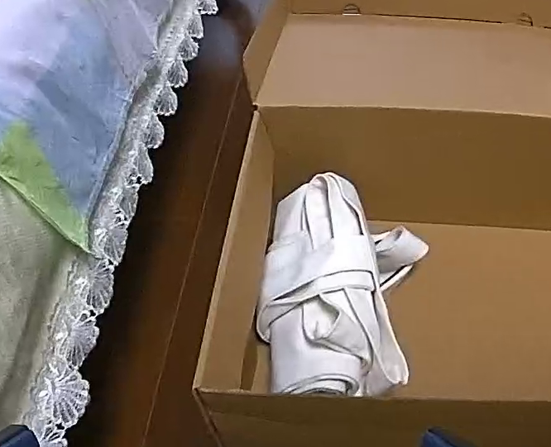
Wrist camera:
**Question:** What distance is there between point 403,338 and point 273,165? (Unit: millimetres)
**Answer:** around 163 mm

**Question:** depth of point 317,35
(Unit: millimetres)
**Answer:** around 576 mm

**Question:** Range to point 403,338? (Unit: millimetres)
**Answer:** around 449 mm

**Question:** What's the z-distance of point 146,435 from the camera? (Unit: millimetres)
**Answer:** around 588 mm

**Question:** Is the camera closer to point 321,173 than to point 311,266? Write 1 for yes and 0 for no.
**Answer:** 0

**Question:** Please tell me the depth of point 273,165 as seen from the camera. (Unit: millimetres)
**Answer:** around 480 mm

